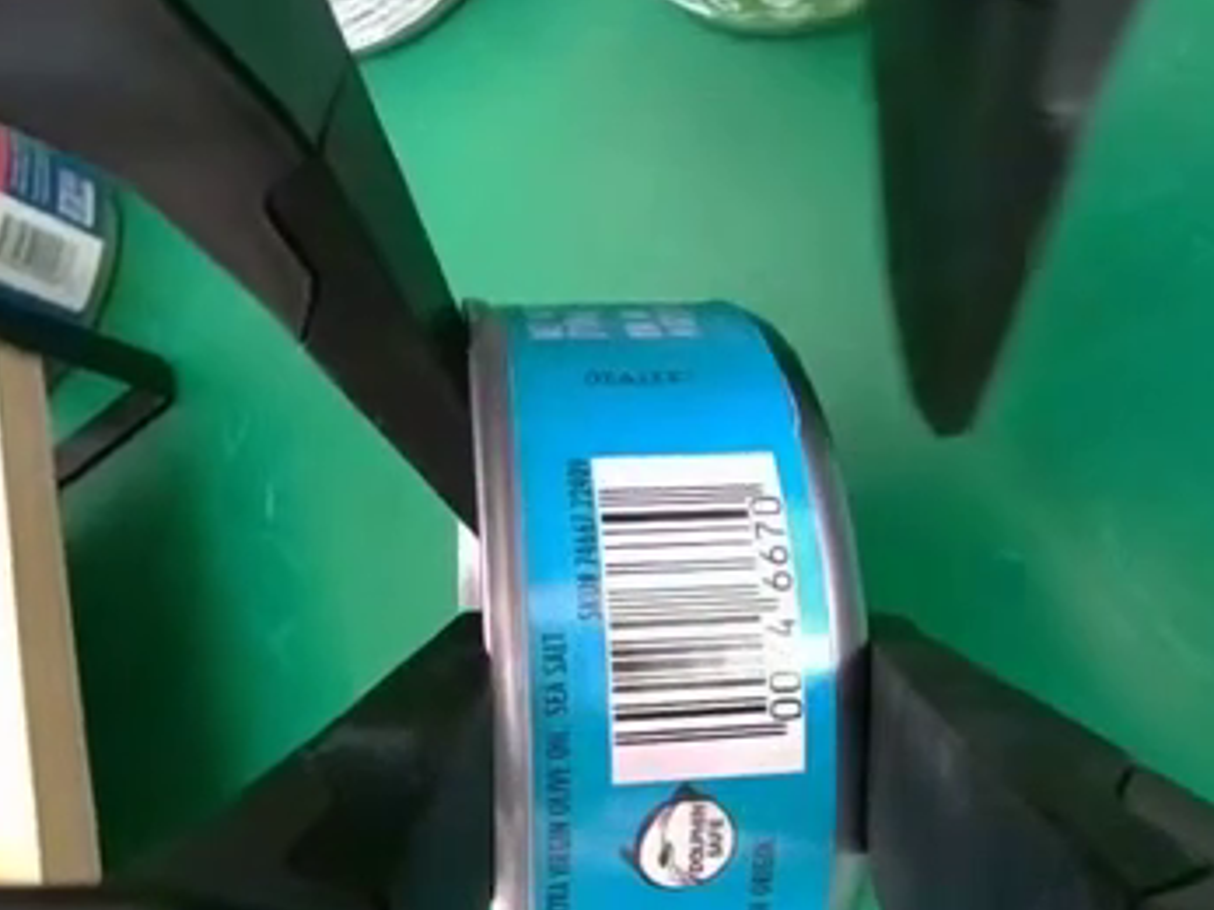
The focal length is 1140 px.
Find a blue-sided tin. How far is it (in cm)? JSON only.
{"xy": [673, 614], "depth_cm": 9.5}
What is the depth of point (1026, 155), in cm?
10.2
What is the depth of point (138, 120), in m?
0.085
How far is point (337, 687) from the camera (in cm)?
21.7
